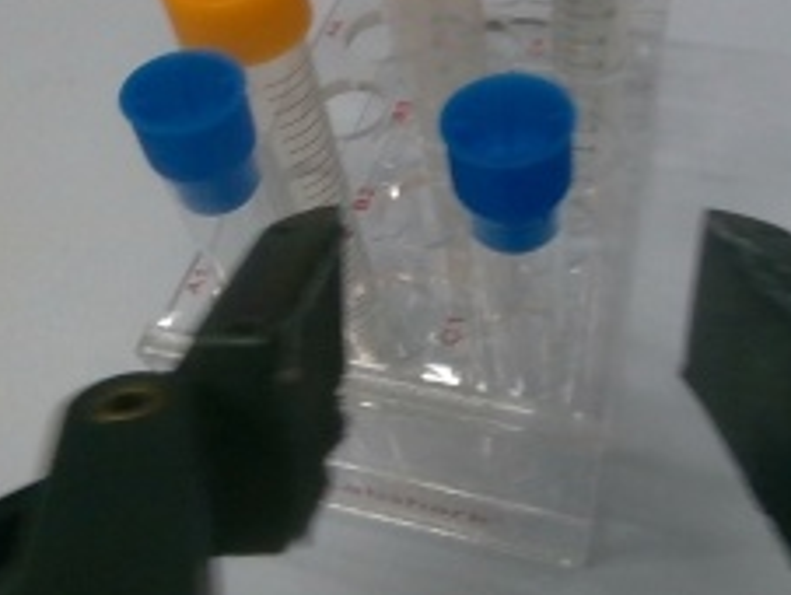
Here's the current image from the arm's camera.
1. The blue cap at pixel (509, 113) width, in inches? Just the number.
0.6
2. Sanity check: how long is the blue cap at pixel (509, 113) really, in inches? Just the number.
1.0
